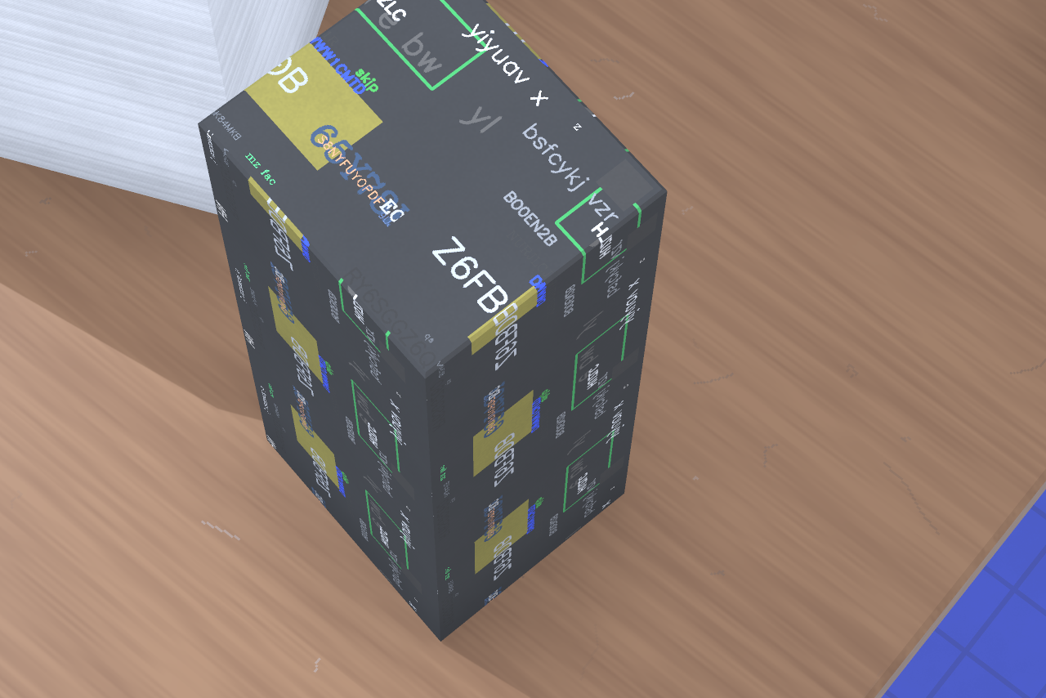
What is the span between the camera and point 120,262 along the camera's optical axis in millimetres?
771

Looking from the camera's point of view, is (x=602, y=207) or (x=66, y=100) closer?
(x=602, y=207)

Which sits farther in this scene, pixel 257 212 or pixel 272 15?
pixel 272 15

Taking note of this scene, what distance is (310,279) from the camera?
1.895ft

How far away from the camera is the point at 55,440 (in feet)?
2.463

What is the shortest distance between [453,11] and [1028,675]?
1.118 metres

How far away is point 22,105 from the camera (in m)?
0.745

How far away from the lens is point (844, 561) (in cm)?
74.0

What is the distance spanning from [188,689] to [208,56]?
16.9cm

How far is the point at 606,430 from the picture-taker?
0.681 meters

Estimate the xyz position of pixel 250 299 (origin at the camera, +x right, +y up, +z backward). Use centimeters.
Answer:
(-6.4, 1.2, -64.5)

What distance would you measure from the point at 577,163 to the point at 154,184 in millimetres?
232

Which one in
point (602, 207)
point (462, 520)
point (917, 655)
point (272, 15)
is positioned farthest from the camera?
point (917, 655)

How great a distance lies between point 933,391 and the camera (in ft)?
2.491

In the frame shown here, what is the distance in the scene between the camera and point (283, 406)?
0.698 meters

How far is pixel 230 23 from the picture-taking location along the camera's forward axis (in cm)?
68.6

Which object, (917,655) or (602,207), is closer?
(602,207)

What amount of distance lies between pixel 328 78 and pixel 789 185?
0.784ft

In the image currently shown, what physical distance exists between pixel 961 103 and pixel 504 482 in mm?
219

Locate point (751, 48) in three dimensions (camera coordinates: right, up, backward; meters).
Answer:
(0.067, 0.088, -0.799)

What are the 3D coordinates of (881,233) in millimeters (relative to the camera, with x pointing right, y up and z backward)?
(102, 33, -777)

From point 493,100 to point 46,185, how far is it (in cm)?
24.4

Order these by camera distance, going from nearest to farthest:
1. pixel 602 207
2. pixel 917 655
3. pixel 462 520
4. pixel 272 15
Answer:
pixel 602 207, pixel 462 520, pixel 272 15, pixel 917 655
